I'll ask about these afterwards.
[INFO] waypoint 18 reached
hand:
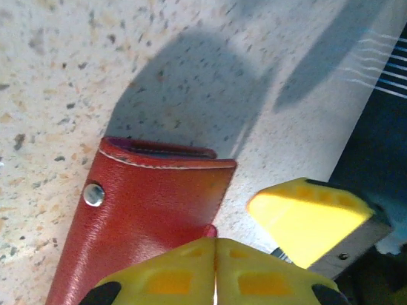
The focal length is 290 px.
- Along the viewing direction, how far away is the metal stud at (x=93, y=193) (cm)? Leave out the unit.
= 8.6
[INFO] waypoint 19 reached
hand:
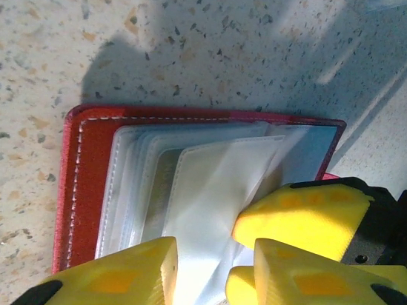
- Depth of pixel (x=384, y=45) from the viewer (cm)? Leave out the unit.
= 18.1
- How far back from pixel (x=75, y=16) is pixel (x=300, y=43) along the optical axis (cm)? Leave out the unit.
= 5.7
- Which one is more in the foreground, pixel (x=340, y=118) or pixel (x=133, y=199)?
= pixel (x=133, y=199)
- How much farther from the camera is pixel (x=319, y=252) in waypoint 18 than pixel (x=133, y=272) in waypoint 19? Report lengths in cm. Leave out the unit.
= 10.0
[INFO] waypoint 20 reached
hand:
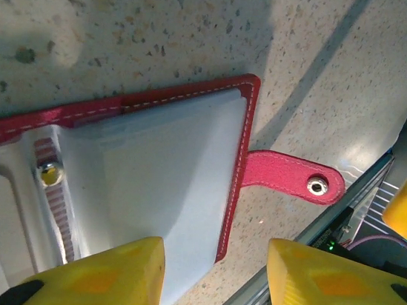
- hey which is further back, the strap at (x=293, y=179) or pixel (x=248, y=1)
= strap at (x=293, y=179)
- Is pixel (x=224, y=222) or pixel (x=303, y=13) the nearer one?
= pixel (x=303, y=13)
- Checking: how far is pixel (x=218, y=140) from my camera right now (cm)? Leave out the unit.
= 10.6
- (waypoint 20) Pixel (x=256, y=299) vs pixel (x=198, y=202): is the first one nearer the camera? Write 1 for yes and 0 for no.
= 0
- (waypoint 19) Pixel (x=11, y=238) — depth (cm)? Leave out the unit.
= 8.0
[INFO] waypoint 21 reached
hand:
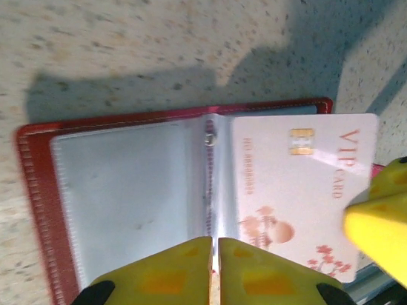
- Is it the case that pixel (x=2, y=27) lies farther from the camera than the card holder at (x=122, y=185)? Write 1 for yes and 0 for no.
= 0
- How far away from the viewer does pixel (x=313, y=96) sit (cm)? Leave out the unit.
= 16.6
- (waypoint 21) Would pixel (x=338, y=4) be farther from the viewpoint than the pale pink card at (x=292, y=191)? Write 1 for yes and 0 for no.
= 1
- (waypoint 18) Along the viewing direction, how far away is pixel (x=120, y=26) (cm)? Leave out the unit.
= 7.9
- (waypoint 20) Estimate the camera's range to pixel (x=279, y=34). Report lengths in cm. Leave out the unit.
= 11.8
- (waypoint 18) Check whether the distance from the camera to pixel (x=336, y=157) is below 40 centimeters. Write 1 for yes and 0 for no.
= 0
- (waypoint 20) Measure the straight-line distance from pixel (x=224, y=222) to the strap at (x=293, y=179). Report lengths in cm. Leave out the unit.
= 4.2
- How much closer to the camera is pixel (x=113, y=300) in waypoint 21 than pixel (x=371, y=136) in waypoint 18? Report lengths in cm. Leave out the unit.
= 58.3
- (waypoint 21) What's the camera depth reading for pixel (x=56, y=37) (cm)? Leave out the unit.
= 10.4
